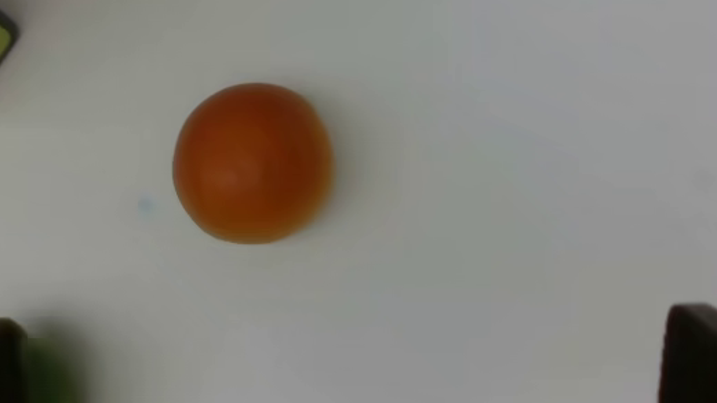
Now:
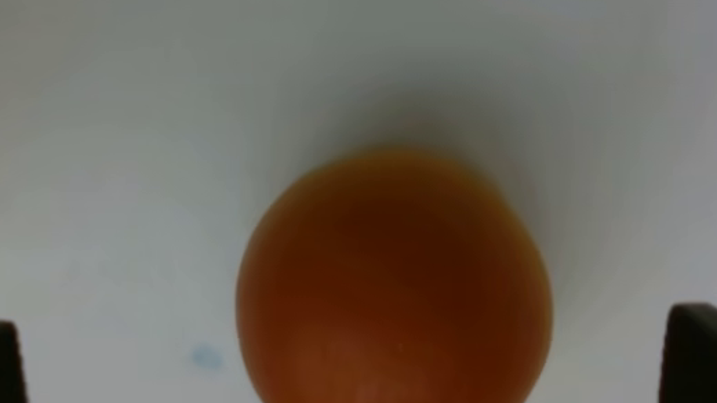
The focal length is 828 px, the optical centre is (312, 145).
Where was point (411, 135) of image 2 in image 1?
[289, 86]
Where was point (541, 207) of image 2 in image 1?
[347, 136]
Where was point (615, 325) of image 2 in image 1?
[374, 208]
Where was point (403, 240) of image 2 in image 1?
[266, 95]
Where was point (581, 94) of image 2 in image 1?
[378, 82]
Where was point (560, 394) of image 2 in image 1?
[337, 243]
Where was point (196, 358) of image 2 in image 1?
[138, 188]
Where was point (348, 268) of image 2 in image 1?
[236, 99]
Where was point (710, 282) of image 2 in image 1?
[427, 192]
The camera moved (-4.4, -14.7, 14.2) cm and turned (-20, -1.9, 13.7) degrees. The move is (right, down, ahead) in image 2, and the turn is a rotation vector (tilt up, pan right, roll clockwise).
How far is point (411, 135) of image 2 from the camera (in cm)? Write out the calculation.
In image 1: (289, 86)
Lens distortion: small
Without the rotation = (289, 86) rotated by (20, 1.9, -13.7) degrees = (264, -217)
Shift in y = -217 - 135 = -352 px
Pixels from centre = -217 - 145 = -362 px
Depth = (focal length * move down - pixels from centre * move ahead) / shift = (828 * (-14.7) - (-362) * 14.2) / (-352) = (-12171.6 - (-5140.4)) / (-352) = -7031.2 / (-352) = 20.0 cm
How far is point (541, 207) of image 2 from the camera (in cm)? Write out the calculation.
In image 1: (347, 136)
Lens distortion: small
Without the rotation = (347, 136) rotated by (20, 1.9, -13.7) degrees = (338, -176)
Shift in y = -176 - 207 = -383 px
Pixels from centre = -176 - 145 = -321 px
Depth = (focal length * move down - pixels from centre * move ahead) / shift = (828 * (-14.7) - (-321) * 14.2) / (-383) = (-12171.6 - (-4558.2)) / (-383) = -7613.4 / (-383) = 19.9 cm
